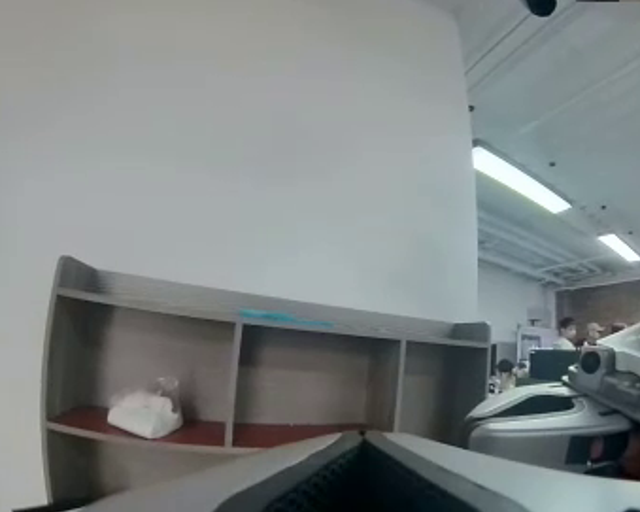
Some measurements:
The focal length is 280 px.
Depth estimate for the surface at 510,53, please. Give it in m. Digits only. 1.252
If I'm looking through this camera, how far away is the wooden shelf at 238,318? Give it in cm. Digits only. 44.8
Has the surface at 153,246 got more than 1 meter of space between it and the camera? no
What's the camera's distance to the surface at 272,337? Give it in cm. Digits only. 59.1
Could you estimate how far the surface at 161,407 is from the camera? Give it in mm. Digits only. 399
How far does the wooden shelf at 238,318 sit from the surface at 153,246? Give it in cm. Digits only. 26.8
